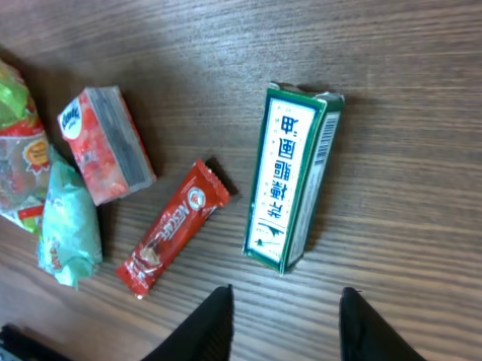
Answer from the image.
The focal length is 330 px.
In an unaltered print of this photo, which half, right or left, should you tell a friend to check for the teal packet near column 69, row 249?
left

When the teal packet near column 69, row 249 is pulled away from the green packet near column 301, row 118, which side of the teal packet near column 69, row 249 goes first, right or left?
left

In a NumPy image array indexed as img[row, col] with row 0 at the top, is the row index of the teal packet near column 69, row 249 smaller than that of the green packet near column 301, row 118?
no

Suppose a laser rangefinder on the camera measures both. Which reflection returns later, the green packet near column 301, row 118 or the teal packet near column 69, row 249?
the teal packet

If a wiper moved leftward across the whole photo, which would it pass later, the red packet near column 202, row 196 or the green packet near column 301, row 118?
the red packet

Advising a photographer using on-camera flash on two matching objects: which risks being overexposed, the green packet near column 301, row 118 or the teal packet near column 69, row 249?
the green packet

